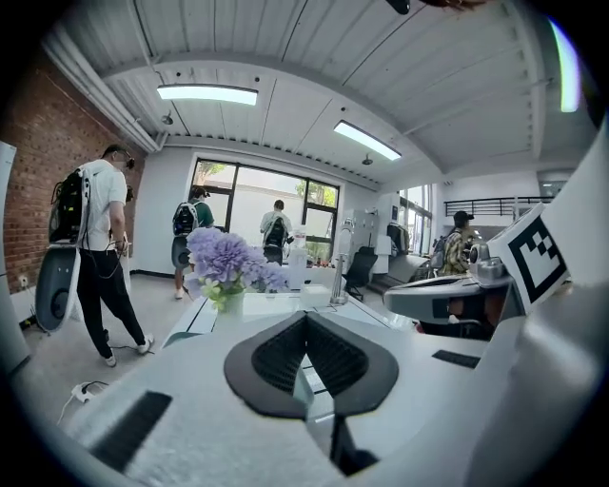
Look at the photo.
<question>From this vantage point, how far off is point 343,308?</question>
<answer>2.1 ft</answer>
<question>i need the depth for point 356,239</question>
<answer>10.5 ft</answer>
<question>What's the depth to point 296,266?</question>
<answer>9.5 ft</answer>
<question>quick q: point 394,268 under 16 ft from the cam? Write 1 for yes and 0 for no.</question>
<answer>1</answer>
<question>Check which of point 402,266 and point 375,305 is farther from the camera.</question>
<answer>point 402,266</answer>
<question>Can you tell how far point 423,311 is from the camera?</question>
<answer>0.3 ft</answer>
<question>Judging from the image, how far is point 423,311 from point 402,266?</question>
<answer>14.0 ft</answer>
